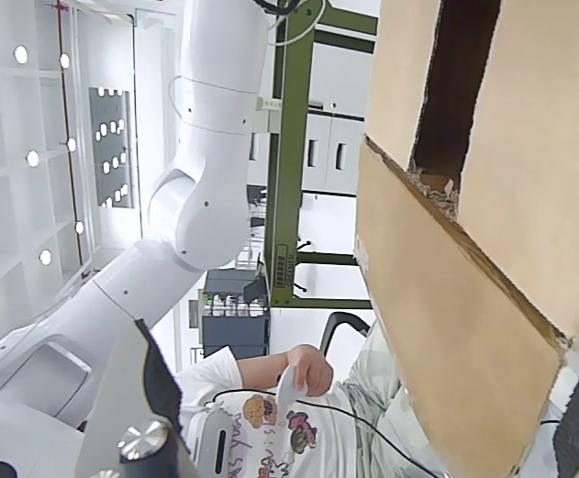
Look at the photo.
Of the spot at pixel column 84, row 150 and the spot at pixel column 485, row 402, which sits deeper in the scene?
spot at pixel column 84, row 150
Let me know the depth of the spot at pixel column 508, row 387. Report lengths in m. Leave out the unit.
0.16
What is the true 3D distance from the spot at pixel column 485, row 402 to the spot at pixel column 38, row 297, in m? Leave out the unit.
7.71
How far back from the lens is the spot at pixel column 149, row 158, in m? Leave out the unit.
7.36
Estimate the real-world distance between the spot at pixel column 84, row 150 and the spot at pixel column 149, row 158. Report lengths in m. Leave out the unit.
1.02
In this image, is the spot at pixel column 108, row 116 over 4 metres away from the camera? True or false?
true
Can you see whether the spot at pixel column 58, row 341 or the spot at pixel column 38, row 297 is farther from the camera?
spot at pixel column 38, row 297
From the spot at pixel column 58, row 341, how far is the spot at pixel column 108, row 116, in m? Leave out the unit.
7.66
